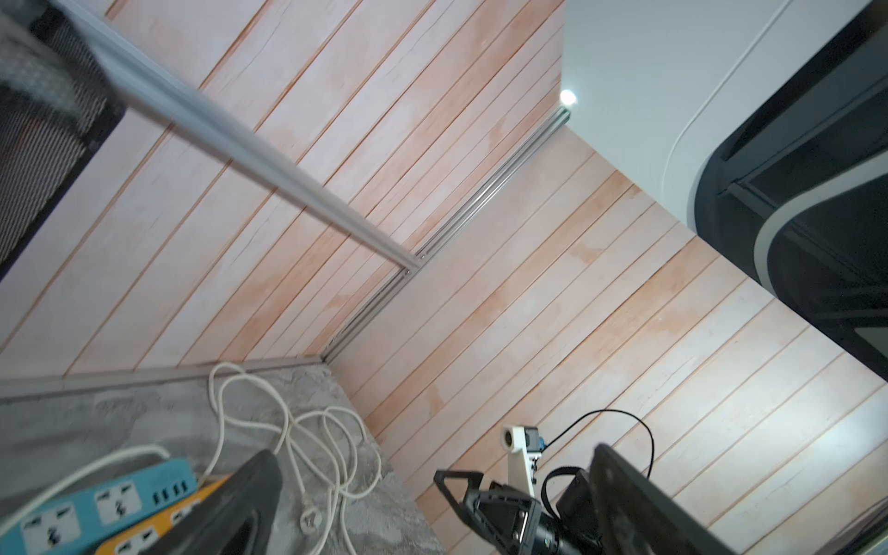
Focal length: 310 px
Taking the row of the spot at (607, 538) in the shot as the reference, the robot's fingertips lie above it.
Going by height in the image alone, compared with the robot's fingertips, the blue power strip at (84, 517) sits lower.
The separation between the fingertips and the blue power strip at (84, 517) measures 43.6 cm.
